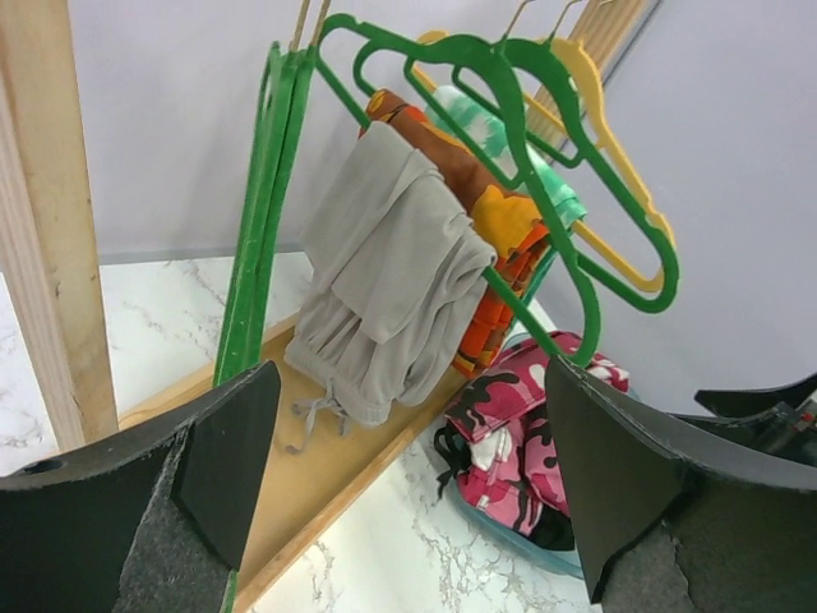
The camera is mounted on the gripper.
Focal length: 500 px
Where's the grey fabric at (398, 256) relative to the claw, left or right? left
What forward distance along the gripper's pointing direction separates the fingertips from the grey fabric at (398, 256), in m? ~0.228 m
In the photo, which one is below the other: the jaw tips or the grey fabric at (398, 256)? the jaw tips
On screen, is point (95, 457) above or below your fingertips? below
